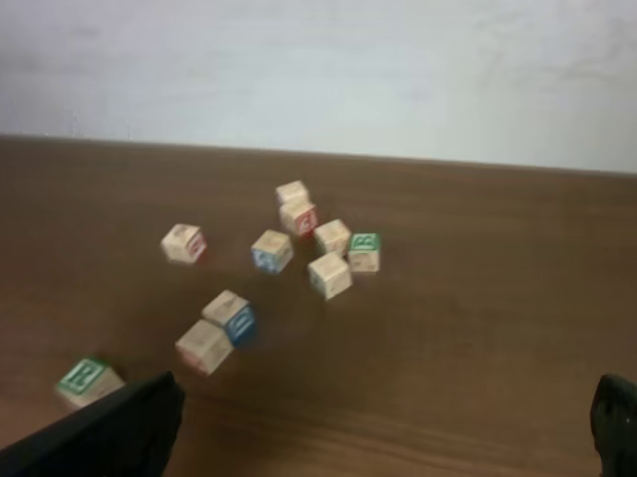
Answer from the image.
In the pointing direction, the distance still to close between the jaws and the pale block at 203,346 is 220 millimeters.
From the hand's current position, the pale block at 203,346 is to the left.
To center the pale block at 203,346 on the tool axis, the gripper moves 155 millimeters to the left and 165 millimeters down.
